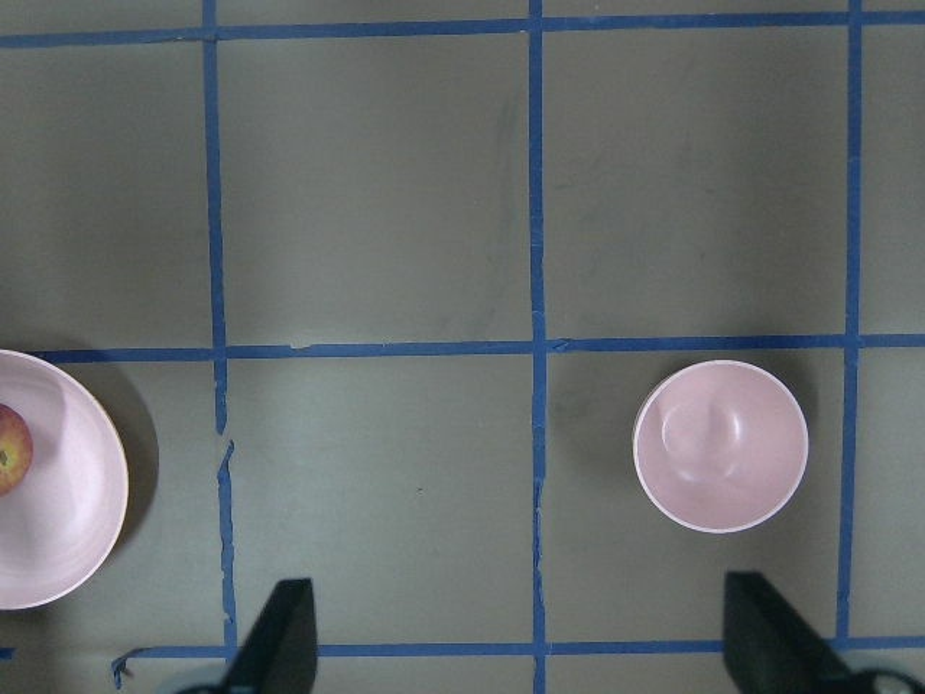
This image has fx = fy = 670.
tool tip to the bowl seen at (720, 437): 39.4 cm
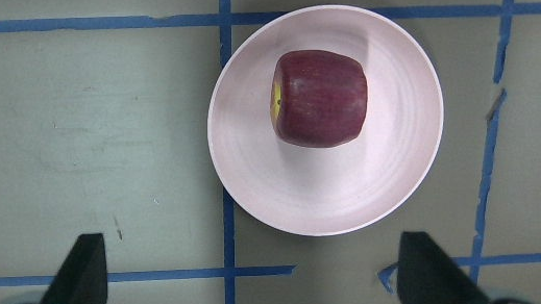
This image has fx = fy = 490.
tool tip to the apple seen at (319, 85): 20.7 cm
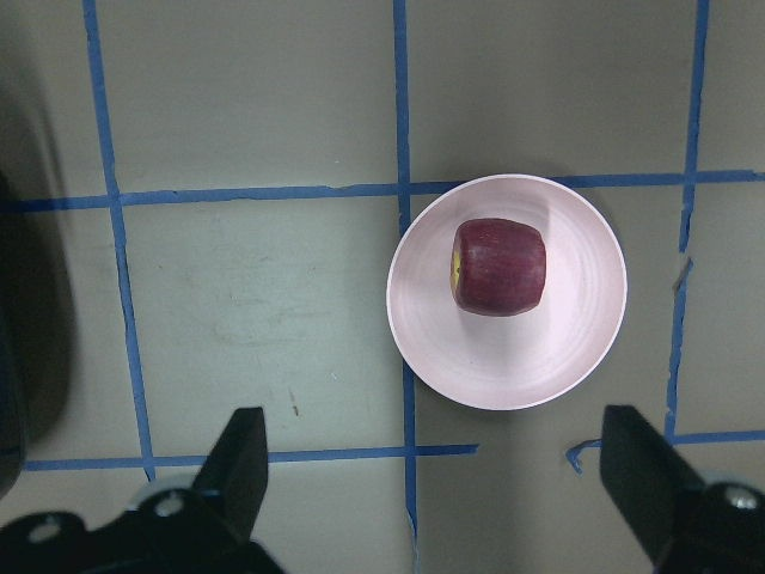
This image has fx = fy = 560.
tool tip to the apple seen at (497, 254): 25.5 cm
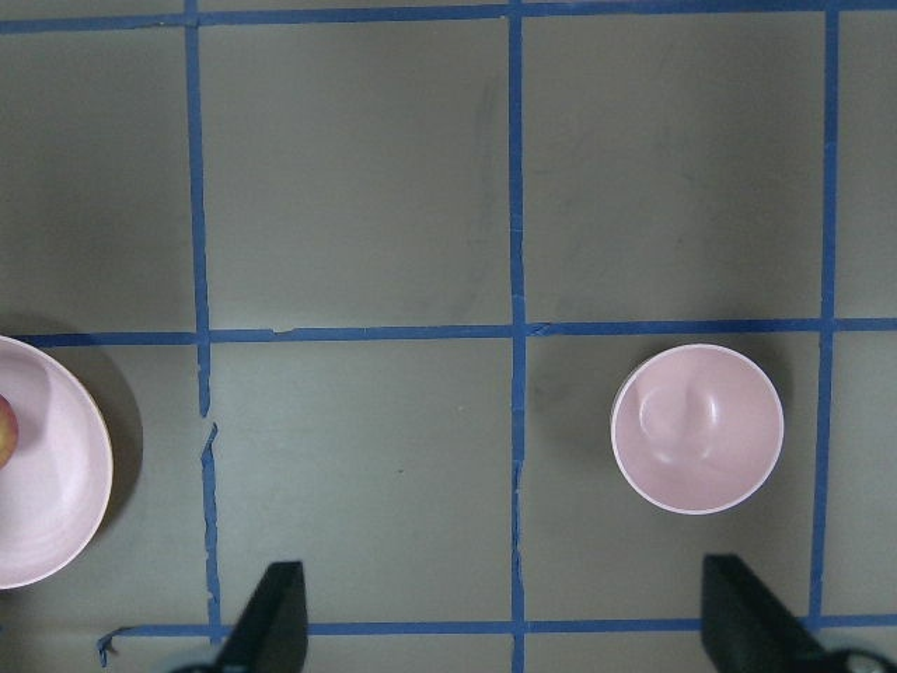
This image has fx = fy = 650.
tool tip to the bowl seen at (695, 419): 38.5 cm
